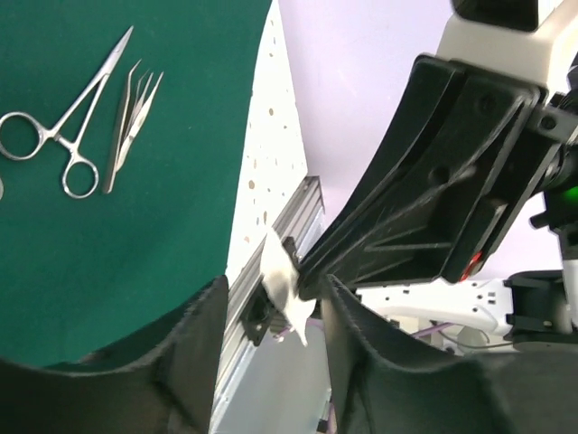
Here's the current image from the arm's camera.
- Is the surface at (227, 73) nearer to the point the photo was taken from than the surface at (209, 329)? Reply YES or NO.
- NO.
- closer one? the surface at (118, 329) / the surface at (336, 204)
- The surface at (118, 329).
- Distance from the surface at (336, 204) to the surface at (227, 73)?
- 443 mm.
